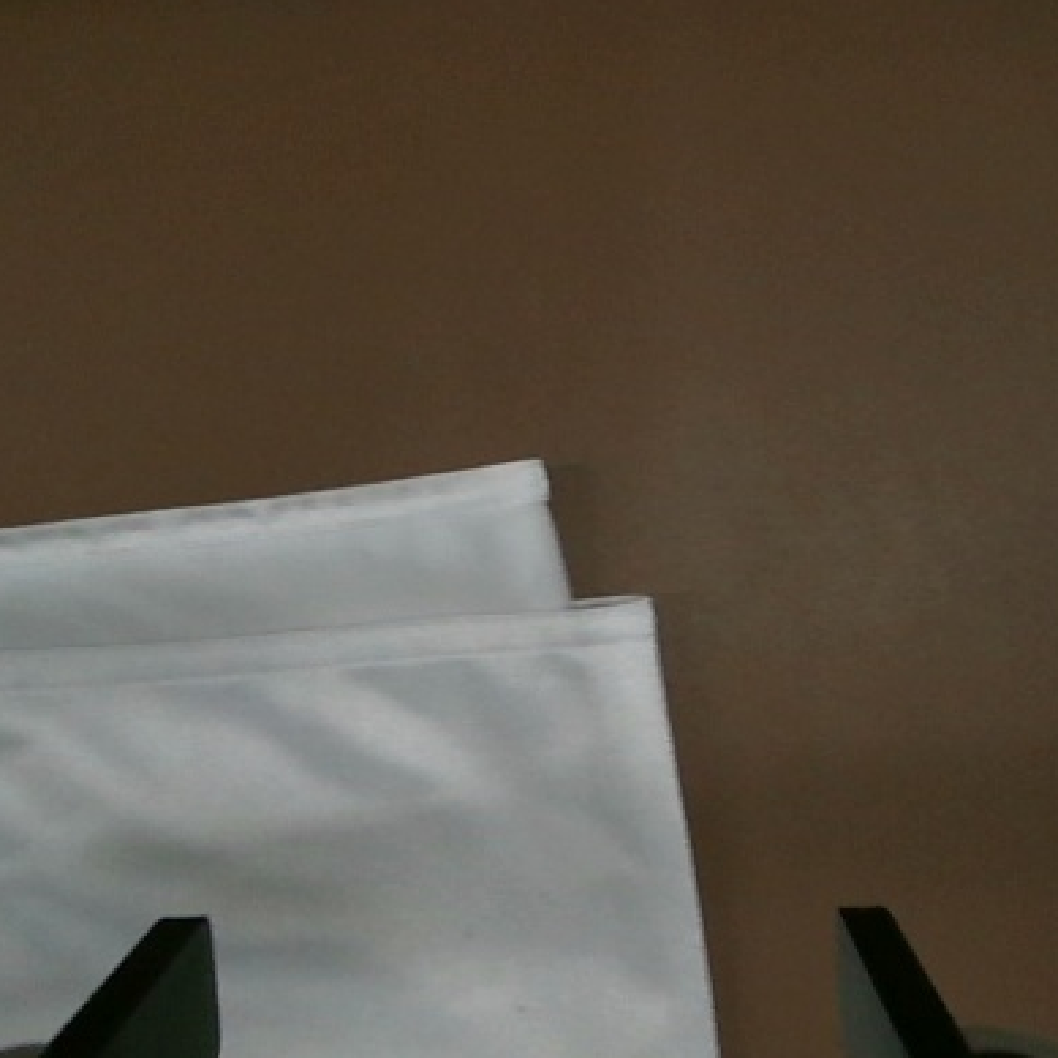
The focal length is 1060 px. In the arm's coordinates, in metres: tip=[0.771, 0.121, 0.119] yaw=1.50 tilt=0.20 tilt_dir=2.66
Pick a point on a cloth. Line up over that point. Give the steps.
Cloth: pixel (420, 817)
Where the gripper would land: (519, 798)
Gap right in the image ≈ -0.026 m
Gap up in the image ≈ -0.004 m
Image right, in the arm's axes = (cos(yaw), sin(yaw)) = (cos(1.50), sin(1.50)) = (0.071, 0.997)
Image up, in the arm's axes = (-sin(yaw), cos(yaw)) = (-0.997, 0.071)
Move = gap right × image right + gap up × image up = -0.026 × (0.071, 0.997) + (-0.004) × (-0.997, 0.071) = (0.002, -0.026) m
Target = tip + move = (0.771, 0.121) + (0.002, -0.026) = (0.773, 0.095) m
Length of the move = √(0.002² + (-0.026)²) = 0.026 m
Lined up already (within 0.02 m)? 0.026 ≥ 0.02, so no
